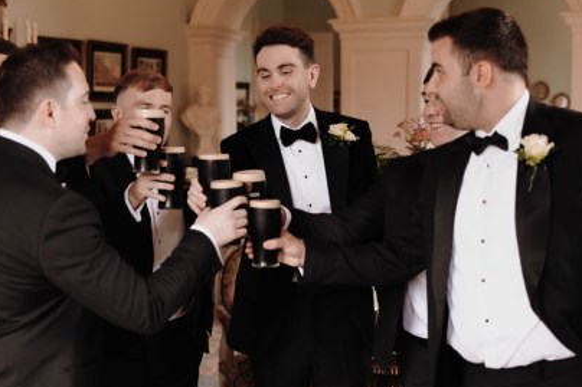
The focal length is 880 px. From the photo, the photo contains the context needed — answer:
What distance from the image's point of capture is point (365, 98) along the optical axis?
9.34 m

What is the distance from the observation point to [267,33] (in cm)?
296

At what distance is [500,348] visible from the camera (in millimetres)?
2146

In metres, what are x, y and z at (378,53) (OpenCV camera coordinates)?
(0.91, -1.46, 9.23)

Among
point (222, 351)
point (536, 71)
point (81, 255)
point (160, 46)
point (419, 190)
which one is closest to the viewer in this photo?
point (81, 255)

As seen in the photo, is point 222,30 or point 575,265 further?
point 222,30

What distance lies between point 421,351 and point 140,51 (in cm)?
663

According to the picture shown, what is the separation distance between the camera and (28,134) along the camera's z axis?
2.07 m

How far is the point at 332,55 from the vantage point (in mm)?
14759

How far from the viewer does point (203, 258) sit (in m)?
2.21

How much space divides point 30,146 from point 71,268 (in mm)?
321

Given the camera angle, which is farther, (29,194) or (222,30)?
(222,30)

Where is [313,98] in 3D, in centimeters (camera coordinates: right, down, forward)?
(38, -161, 1492)

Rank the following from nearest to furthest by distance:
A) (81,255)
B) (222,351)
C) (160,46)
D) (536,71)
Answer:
1. (81,255)
2. (222,351)
3. (160,46)
4. (536,71)

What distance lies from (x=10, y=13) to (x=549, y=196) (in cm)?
549

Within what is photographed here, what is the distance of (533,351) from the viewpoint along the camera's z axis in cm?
210

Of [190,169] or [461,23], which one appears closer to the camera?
[461,23]

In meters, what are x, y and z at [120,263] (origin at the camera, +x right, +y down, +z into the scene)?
(-0.40, 0.16, 2.05)

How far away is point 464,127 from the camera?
2.21 meters

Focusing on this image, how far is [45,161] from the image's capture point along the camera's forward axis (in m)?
2.09

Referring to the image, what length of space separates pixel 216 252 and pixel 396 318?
0.67 m

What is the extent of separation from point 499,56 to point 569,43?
12.6 metres

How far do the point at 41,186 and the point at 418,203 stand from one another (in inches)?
43.6
